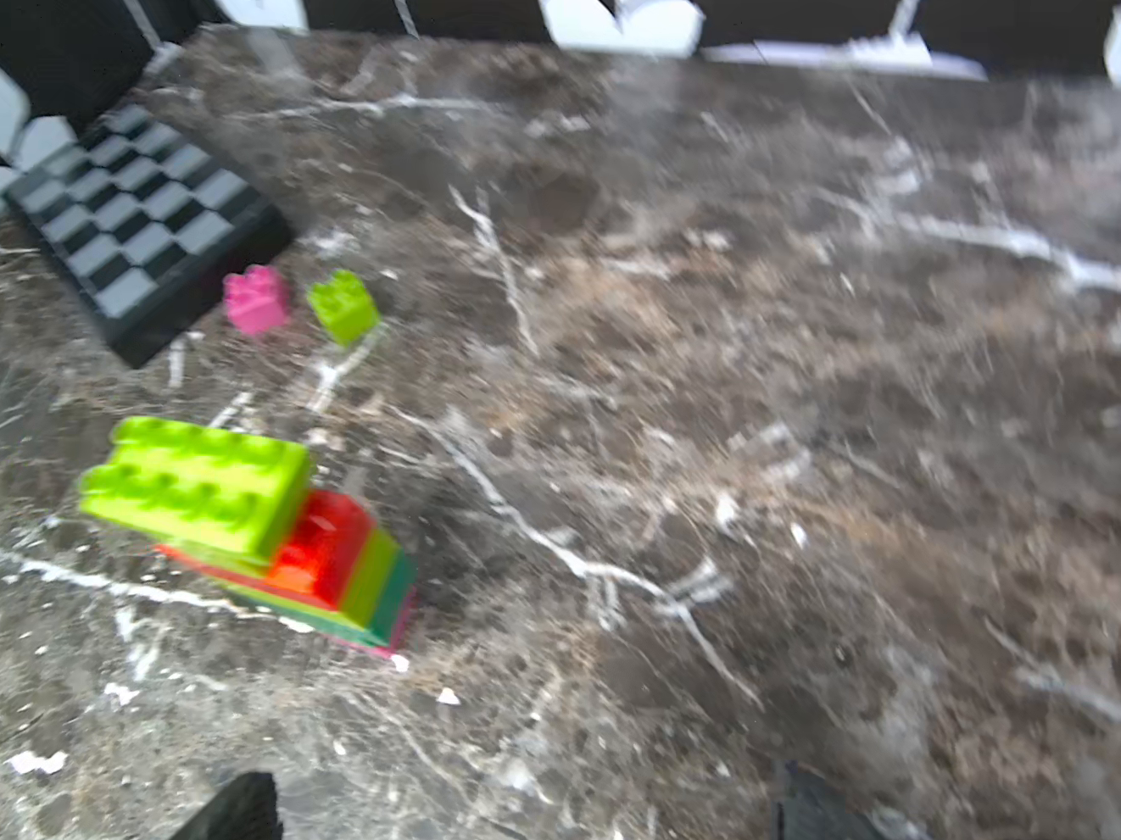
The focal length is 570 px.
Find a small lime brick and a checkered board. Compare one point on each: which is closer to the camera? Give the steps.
Small lime brick: pixel (342, 303), depth ≈ 34.8 cm
Checkered board: pixel (145, 219), depth ≈ 42.5 cm
Depths: 34.8 < 42.5
Closer to the camera: small lime brick
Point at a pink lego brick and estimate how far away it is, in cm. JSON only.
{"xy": [258, 311], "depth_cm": 37.1}
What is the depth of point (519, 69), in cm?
46.9
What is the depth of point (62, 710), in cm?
28.0
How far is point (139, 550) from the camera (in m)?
0.32
